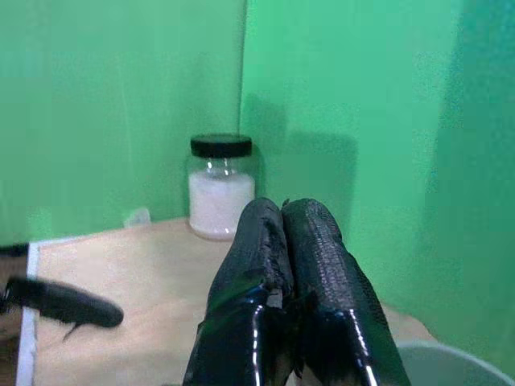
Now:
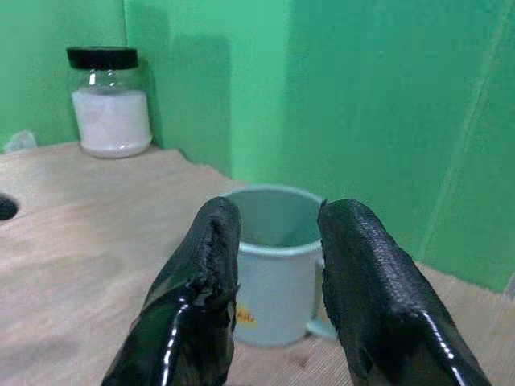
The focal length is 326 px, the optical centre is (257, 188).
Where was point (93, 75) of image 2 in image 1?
[210, 162]
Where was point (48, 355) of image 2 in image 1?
out of view
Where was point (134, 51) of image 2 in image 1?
[249, 142]
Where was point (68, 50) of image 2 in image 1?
[192, 140]
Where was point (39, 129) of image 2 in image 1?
[154, 208]
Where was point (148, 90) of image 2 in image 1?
[257, 177]
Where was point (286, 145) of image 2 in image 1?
[422, 260]
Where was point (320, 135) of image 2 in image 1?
[474, 259]
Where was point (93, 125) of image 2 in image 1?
[204, 209]
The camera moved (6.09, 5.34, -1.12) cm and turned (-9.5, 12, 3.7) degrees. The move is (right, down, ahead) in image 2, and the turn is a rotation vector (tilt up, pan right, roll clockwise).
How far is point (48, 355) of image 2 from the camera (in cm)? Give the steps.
Same point in image 1: out of view, so can't triangulate
Depth ~ 19.6 cm
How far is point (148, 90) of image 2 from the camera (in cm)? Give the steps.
Same point in image 1: (257, 177)
Lens distortion: small
Without the rotation = (257, 177) rotated by (9.5, -12, -3.7) degrees = (184, 123)
Parallax in x = 184 - 148 = 36 px
Pixels from centre = 184 - 257 = -73 px
Depth = (focal length * move right - pixels from centre * move ahead) / parallax = (326 * 6.09 - (-73) * (-1.12)) / 36 = (1985.34 - 81.76) / 36 = 1903.58 / 36 = 52.9 cm
